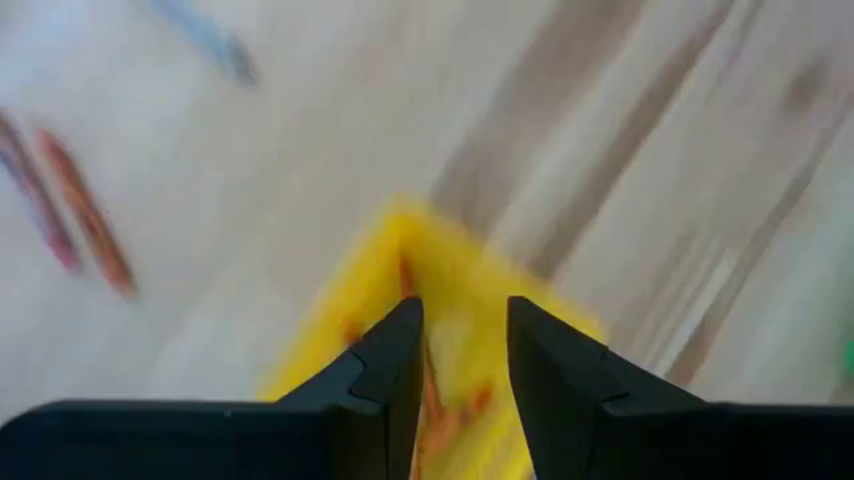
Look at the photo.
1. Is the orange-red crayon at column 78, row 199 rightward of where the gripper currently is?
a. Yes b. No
b
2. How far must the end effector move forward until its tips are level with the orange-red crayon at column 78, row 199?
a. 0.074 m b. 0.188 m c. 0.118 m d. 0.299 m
c
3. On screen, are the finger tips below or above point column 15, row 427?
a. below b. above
b
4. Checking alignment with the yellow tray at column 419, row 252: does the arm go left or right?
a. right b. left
b
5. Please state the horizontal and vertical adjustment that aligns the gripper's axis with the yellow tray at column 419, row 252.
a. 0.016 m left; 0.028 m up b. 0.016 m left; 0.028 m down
b
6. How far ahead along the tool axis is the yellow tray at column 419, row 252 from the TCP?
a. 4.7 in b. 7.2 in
a
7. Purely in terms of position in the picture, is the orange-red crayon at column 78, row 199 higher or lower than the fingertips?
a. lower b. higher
b
